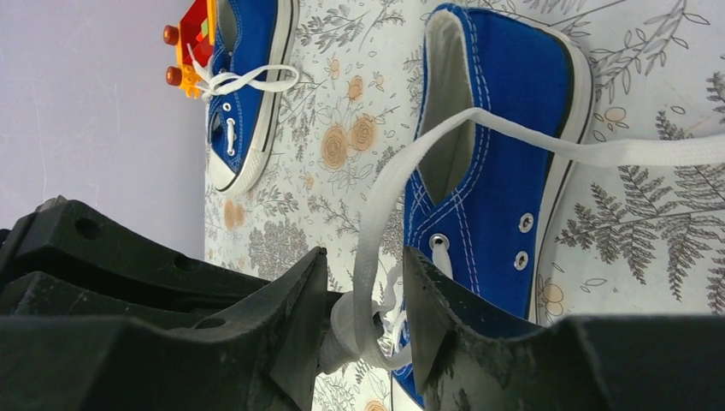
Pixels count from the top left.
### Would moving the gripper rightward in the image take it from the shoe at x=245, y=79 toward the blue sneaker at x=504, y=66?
yes

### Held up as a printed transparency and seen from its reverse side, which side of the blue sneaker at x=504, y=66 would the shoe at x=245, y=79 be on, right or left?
right

